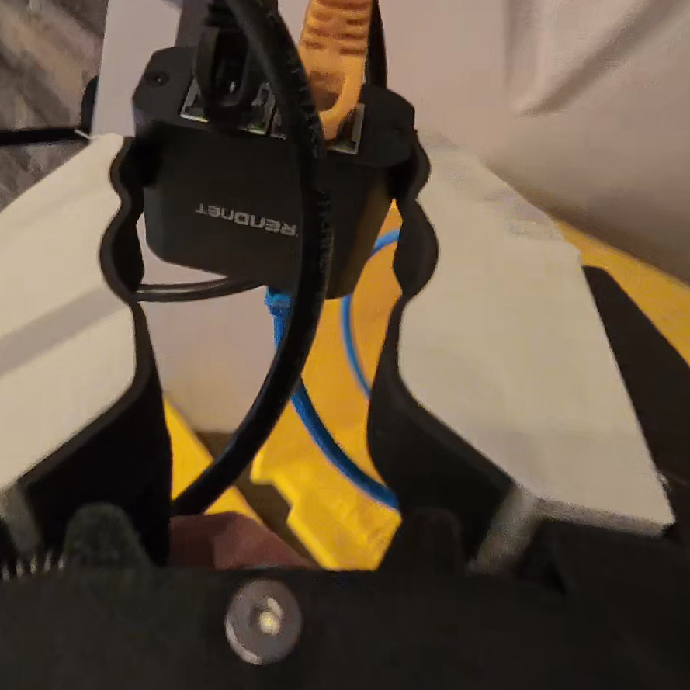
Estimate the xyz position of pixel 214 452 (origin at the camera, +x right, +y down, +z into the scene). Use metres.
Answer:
(-0.138, 0.097, 0.666)

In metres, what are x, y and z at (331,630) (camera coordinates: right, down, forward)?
(-0.002, 0.021, 0.056)

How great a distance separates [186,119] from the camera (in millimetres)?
107

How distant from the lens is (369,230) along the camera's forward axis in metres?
0.12

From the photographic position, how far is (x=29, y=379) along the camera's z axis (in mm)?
72

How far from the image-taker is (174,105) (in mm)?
108

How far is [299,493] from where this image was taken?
401 mm

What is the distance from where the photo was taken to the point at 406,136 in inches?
4.43

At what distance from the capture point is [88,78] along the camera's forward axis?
1.98 meters

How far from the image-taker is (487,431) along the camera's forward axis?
74 millimetres

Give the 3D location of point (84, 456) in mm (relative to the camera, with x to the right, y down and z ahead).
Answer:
(-28, 11, 68)

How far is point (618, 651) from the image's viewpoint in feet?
0.19
